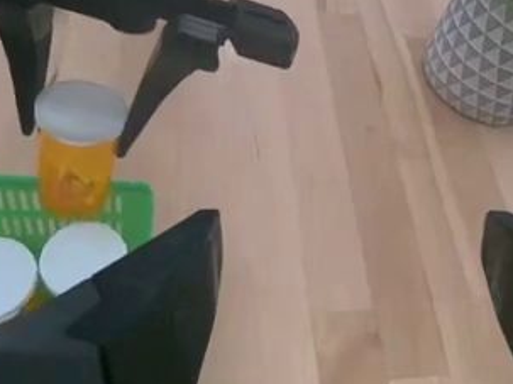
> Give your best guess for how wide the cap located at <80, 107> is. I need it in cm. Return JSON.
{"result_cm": 4.3}
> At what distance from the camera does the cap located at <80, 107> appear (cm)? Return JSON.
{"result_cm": 27.9}
